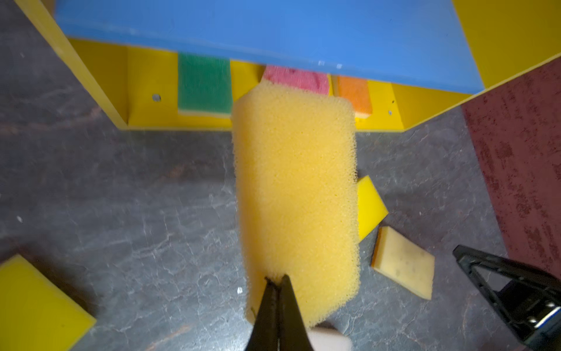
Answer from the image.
Query: Does moving the green sponge @ column 203, row 73 to where the golden rectangular foam sponge @ column 293, row 127 is mean moving it farther from the camera or closer to the camera?
Result: closer
Query: In terms of distance from the camera, is the bright yellow sponge @ column 43, row 322 closer or farther than the cream rectangular foam sponge @ column 402, row 261?
Result: closer
Query: Someone wants to drag the golden rectangular foam sponge @ column 293, row 127 to the green sponge @ column 203, row 73. Do they drag it right or left in the picture?
Result: left
Query: From the cream rectangular foam sponge @ column 402, row 261, which vertical direction in the image leads to the green sponge @ column 203, row 73? Say up or down.
Result: up
Query: With the cream rectangular foam sponge @ column 402, row 261 as the reference, is the golden rectangular foam sponge @ column 293, row 127 down or up on screen?
Result: up
Query: Compared to the bright yellow sponge @ column 43, row 322, is the cream rectangular foam sponge @ column 402, row 261 more to the left or to the right in this photo?
Result: right
